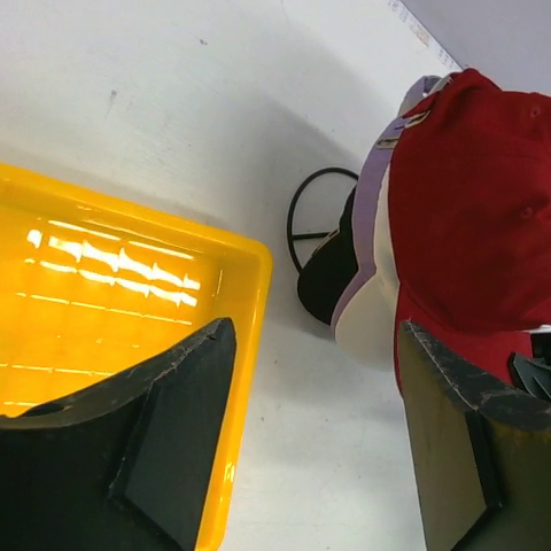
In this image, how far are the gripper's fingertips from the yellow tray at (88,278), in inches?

Approx. 10.3 inches

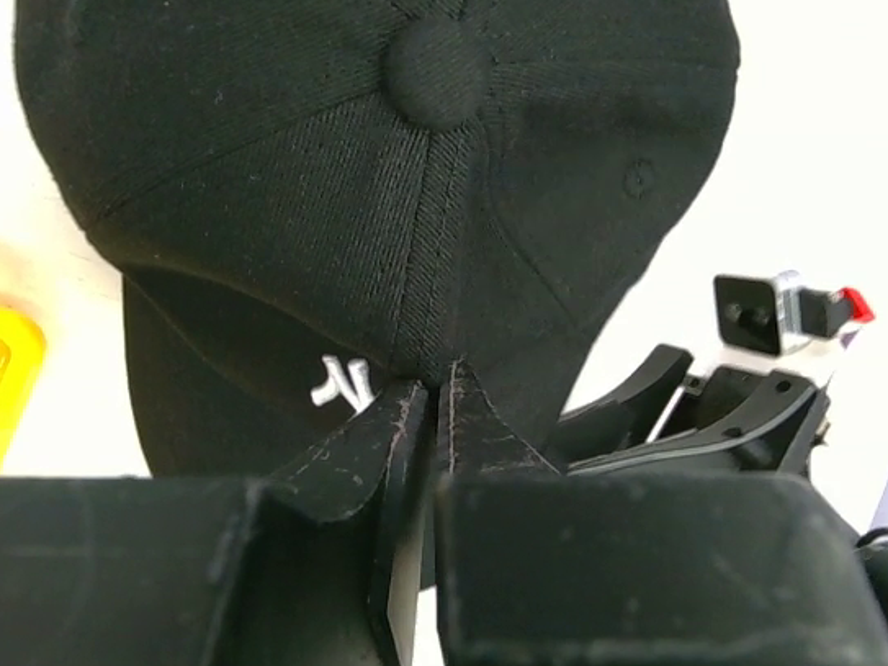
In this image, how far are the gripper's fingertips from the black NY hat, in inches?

Approx. 2.1 inches

